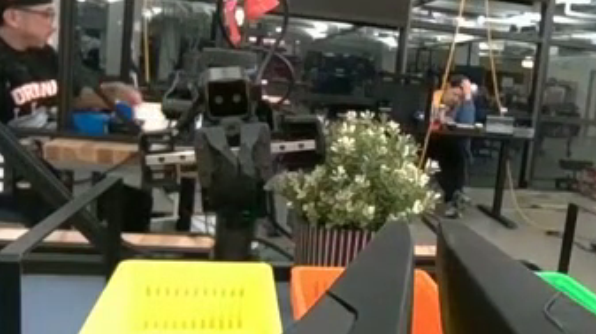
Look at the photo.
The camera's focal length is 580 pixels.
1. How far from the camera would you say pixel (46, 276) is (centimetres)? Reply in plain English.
Pixel (46, 276) appears at a camera distance of 73.6cm.
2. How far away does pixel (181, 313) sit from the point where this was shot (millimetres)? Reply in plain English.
From where the picture was taken, pixel (181, 313) is about 474mm away.
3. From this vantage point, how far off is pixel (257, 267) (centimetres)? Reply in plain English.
In this image, the depth of pixel (257, 267) is roughly 47.3cm.
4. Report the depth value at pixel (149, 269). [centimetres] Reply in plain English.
In camera coordinates, pixel (149, 269) has a depth of 47.0cm.
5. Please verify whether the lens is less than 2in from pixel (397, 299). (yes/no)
No.
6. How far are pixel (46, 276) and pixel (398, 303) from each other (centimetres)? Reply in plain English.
A string stretched from pixel (46, 276) to pixel (398, 303) would measure 74.1cm.
